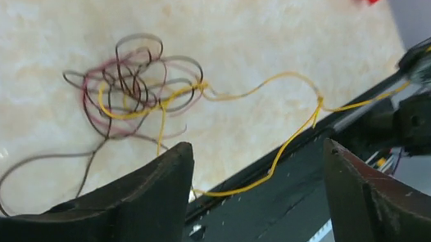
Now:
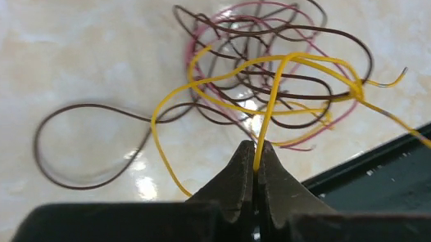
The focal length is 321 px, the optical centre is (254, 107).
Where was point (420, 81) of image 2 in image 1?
[288, 104]
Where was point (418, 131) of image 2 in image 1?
[296, 139]
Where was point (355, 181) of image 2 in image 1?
[260, 179]
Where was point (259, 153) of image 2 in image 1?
on the gripper
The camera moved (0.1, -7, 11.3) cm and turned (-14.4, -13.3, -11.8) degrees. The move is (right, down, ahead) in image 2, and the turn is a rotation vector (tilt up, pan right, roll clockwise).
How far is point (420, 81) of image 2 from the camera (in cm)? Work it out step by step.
Match in image 1: (288, 104)
Lens distortion: small
Without the rotation = (288, 104) rotated by (14.4, 13.3, 11.8) degrees = (378, 35)
Parallax in y = 35 - 81 = -46 px
Pixels from centre = 35 - 107 = -72 px
Depth = (focal length * move down - pixels from centre * move ahead) / parallax = (321 * (-7) - (-72) * 11.3) / (-46) = (-2247 - (-813.6)) / (-46) = -1433.4 / (-46) = 31.2 cm
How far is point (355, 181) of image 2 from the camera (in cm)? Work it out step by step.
Match in image 1: (260, 179)
Lens distortion: small
Without the rotation = (260, 179) rotated by (14.4, 13.3, 11.8) degrees = (328, 106)
Parallax in y = 106 - 181 = -75 px
Pixels from centre = 106 - 107 = -1 px
Depth = (focal length * move down - pixels from centre * move ahead) / parallax = (321 * (-7) - (-1) * 11.3) / (-75) = (-2247 - (-11.3)) / (-75) = -2235.7 / (-75) = 29.8 cm
